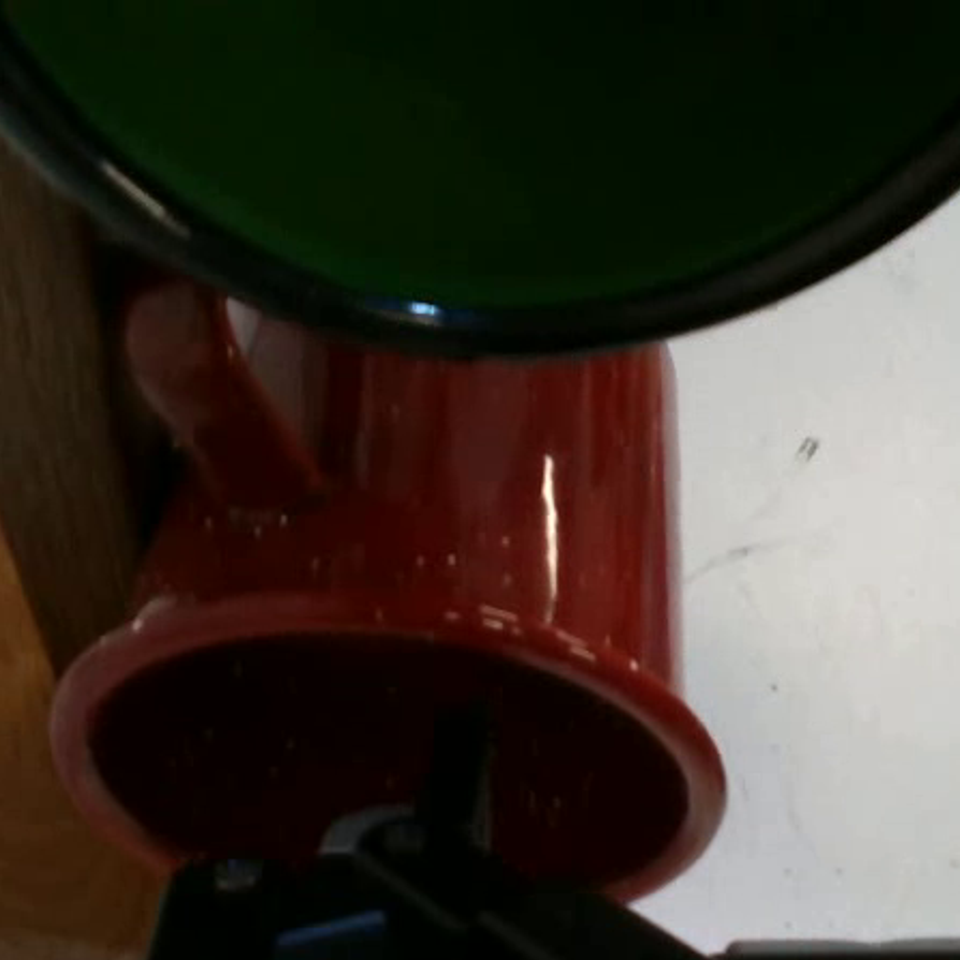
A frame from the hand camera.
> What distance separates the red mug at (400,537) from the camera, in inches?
7 inches
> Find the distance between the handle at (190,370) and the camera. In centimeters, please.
16 centimeters
